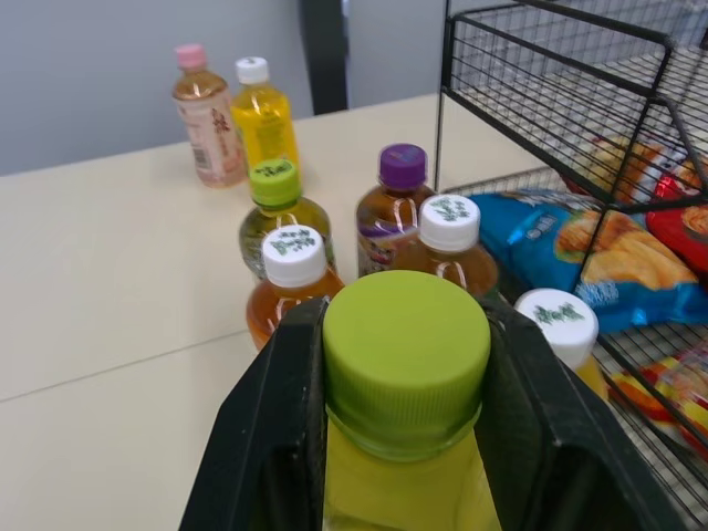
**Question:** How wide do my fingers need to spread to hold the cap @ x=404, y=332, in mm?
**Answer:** 28 millimeters.

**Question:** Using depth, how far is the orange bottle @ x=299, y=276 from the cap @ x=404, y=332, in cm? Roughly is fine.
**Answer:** 13 centimeters.

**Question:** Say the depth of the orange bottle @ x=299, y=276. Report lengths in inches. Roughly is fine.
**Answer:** 8 inches.

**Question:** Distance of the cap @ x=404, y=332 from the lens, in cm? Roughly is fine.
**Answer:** 8 centimeters.

